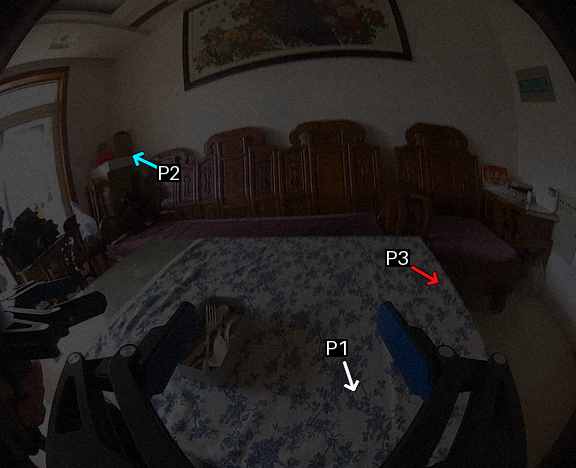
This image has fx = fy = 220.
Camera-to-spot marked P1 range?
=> 30.8 cm
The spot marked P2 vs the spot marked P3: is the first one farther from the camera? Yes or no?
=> yes
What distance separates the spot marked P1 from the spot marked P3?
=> 41.1 cm
